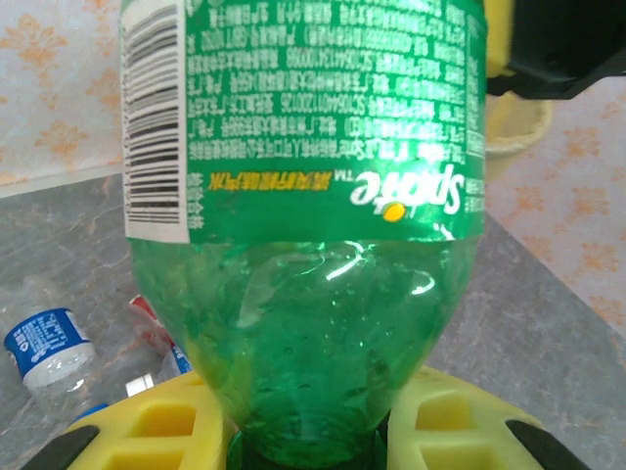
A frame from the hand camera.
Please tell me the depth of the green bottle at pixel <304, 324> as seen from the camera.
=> 5.8 cm
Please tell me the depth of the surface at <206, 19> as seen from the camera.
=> 5.7 cm
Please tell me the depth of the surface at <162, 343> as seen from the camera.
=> 36.5 cm
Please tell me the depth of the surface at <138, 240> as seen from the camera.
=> 7.0 cm
